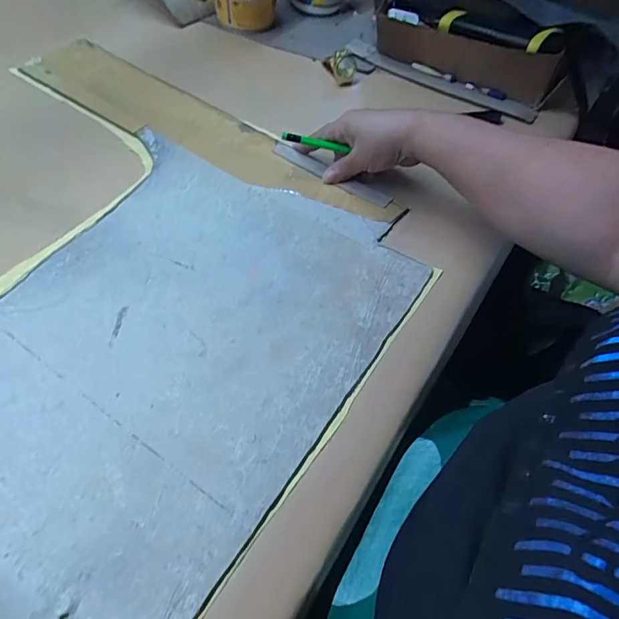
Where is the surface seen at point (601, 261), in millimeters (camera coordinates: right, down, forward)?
(209, -34, 330)

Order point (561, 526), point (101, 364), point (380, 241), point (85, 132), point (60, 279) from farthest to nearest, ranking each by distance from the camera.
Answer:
point (85, 132) > point (380, 241) > point (60, 279) > point (101, 364) > point (561, 526)

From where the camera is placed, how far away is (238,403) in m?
0.327

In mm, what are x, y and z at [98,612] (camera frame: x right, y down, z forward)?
(-116, 167, 255)

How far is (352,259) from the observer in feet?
1.327

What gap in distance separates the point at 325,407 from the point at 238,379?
67 millimetres

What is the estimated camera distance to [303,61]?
1.860ft

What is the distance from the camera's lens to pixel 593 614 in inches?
4.98

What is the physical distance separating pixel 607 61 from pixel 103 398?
0.709 m

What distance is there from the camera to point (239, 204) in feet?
1.414

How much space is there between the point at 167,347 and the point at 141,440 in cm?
7.0

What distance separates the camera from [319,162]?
47.3 centimetres

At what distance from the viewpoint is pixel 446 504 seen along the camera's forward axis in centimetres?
23.8

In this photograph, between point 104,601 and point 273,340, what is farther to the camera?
point 273,340

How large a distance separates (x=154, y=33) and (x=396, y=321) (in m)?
0.569

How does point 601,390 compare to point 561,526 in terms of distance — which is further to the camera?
point 601,390

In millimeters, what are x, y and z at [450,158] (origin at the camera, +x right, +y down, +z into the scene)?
(116, -125, 382)

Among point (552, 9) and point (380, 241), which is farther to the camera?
point (552, 9)

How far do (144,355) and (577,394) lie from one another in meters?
0.278

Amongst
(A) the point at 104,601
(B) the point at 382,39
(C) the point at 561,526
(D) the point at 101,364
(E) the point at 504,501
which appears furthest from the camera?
(B) the point at 382,39

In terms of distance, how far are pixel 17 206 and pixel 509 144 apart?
425 millimetres

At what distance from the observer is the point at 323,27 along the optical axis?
646 mm

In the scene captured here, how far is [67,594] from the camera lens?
0.849ft
